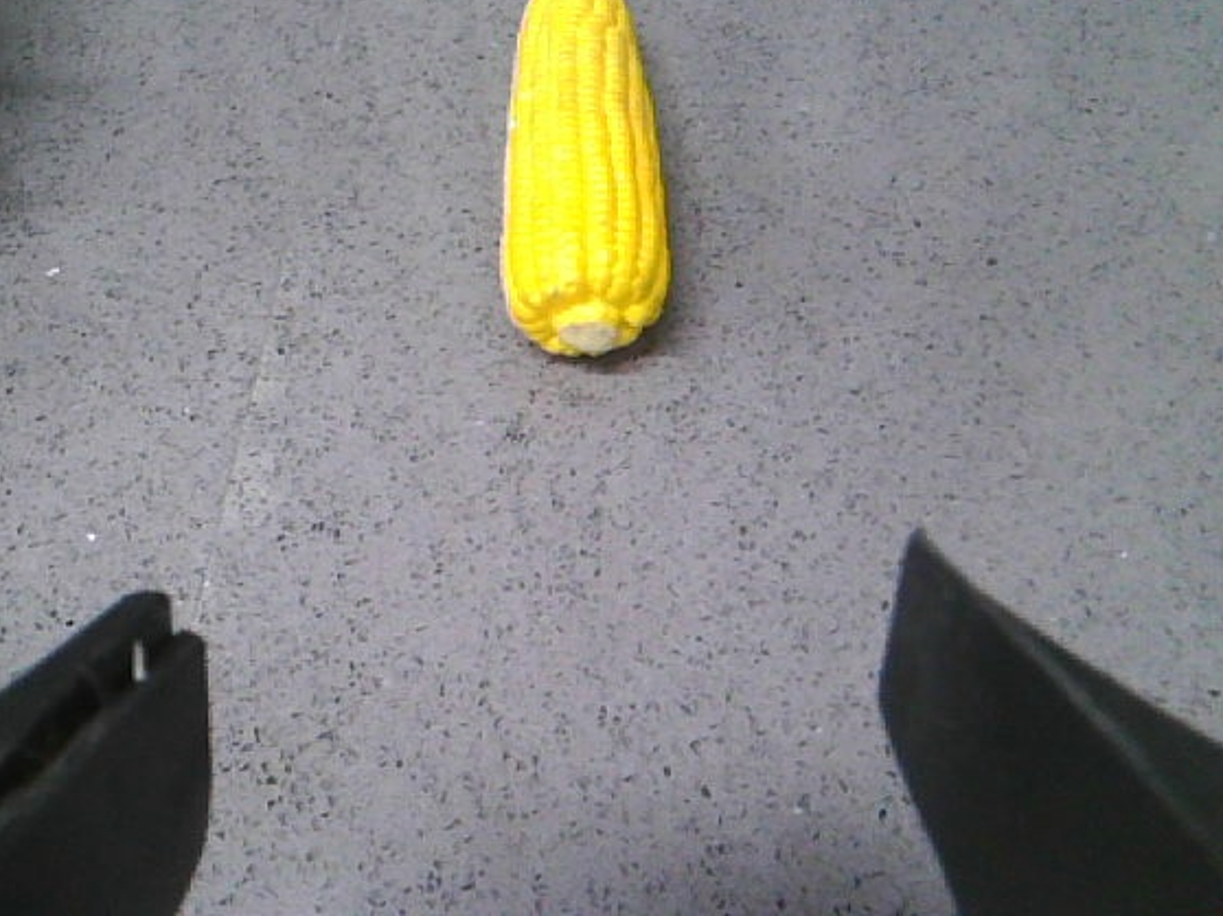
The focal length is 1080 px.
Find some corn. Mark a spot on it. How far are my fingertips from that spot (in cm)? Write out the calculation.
Where the fingertips would meet: pixel (544, 660), depth ≈ 11.7 cm
Corn: pixel (584, 248), depth ≈ 31.2 cm
Ahead = object depth - fingertip depth = 31.2 - 11.7 = 19.5 cm
Right of the fingertips ≈ 1.6 cm
Down from the fingertips ≈ -6.5 cm
Total distance = √(ahead² + right² + down²) = √(19.5² + 1.6² + (-6.5)²) = 20.6 cm
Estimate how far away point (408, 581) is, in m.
0.299
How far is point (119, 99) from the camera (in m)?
0.423
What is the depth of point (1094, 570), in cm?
29.3
